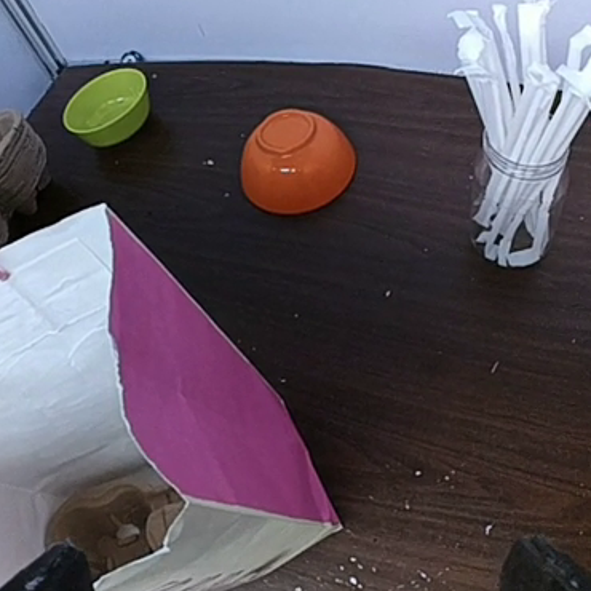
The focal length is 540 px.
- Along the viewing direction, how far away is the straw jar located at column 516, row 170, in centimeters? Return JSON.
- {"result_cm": 33.5}
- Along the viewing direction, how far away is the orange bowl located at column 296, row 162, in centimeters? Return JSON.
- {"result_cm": 48.5}
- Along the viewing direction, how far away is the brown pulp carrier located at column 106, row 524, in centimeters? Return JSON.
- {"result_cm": 36.5}
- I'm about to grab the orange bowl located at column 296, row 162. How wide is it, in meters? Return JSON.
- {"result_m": 0.113}
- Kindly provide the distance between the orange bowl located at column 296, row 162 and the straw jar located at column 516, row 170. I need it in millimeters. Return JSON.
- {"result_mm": 212}
